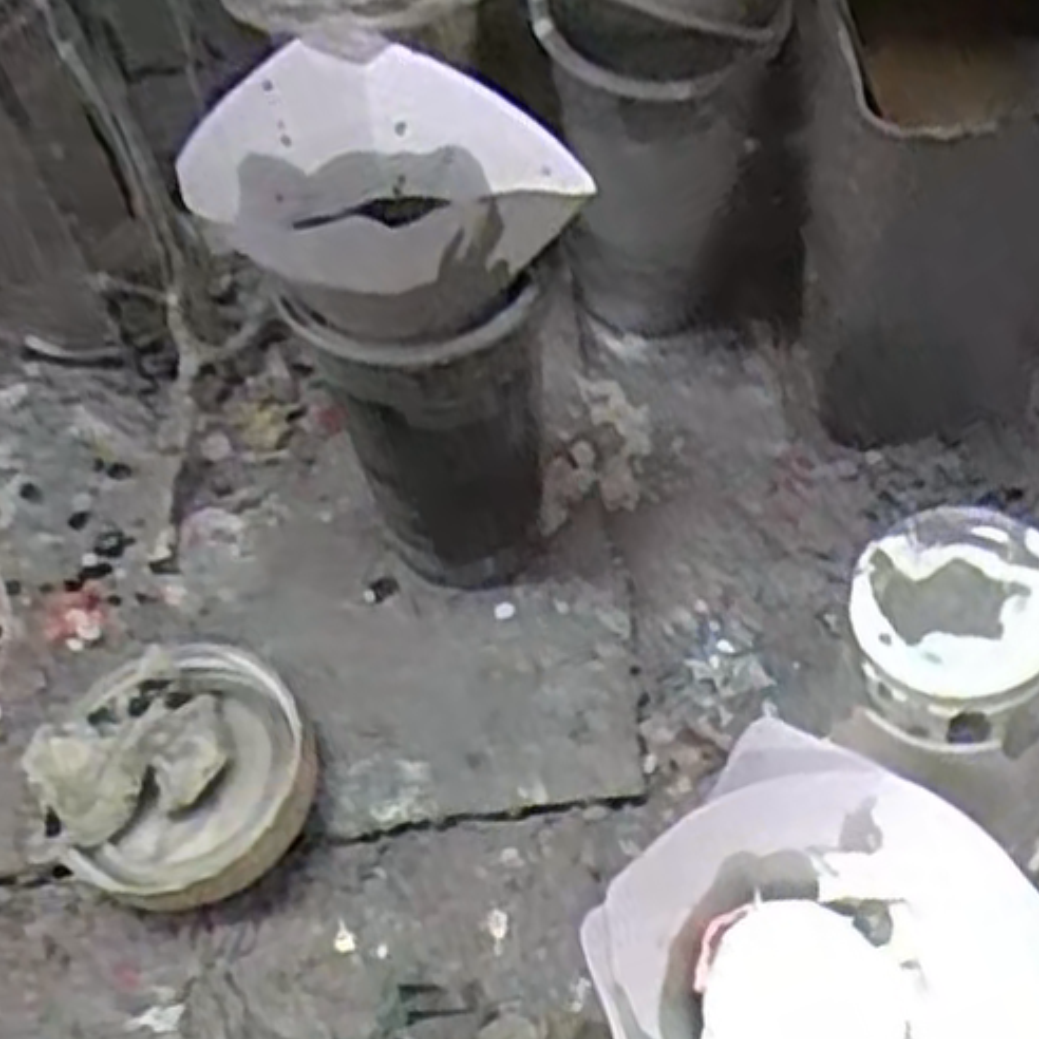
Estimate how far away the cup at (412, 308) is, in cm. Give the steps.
Endpoints: (240, 81), (533, 557)
Physical size ≈ 20.0 cm
Size in the image = √((533 - 240)² + (557 - 81)²) = 559 px
Focal length ≈ 1510 px
Distance = focal length · physical size / size in the image = 1510 · 20.0 / 559 = 54.0 cm
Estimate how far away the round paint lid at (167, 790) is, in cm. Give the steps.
Endpoints: (25, 778), (319, 778)
Physical size ≈ 11.1 cm
Size in the image = 319 - 25 = 294 px
Distance = focal length · physical size / size in the image = 1510 · 11.1 / 294 = 57.0 cm
